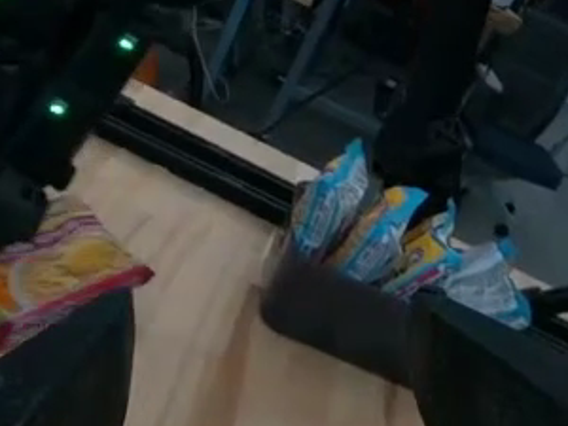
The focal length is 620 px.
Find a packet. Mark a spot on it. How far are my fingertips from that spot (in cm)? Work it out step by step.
Where the fingertips would meet: pixel (280, 322), depth ~ 11.0 cm
Packet: pixel (364, 256), depth ~ 48.0 cm
Forward = object depth - fingertip depth = 48.0 - 11.0 = 37.0 cm
Right of the fingertips ~ 10.0 cm
Down from the fingertips ~ 1.3 cm
Straight-line distance = sqrt(forward**2 + right**2 + down**2) = sqrt(37.0**2 + 10.0**2 + 1.3**2) = 38.3 cm
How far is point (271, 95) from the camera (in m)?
3.464
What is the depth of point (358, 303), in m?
0.493
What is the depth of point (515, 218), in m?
3.399
